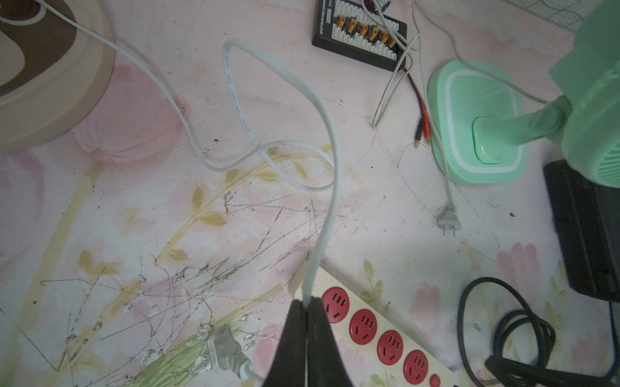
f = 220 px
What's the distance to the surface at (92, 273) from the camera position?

About 216mm

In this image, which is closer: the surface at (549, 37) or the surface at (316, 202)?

The surface at (316, 202)

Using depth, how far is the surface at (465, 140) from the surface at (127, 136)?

About 460mm

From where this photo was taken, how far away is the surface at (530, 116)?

About 293mm

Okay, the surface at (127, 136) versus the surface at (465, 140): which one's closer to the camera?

The surface at (127, 136)

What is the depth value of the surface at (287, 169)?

About 281mm

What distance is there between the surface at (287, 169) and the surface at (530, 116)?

About 334mm

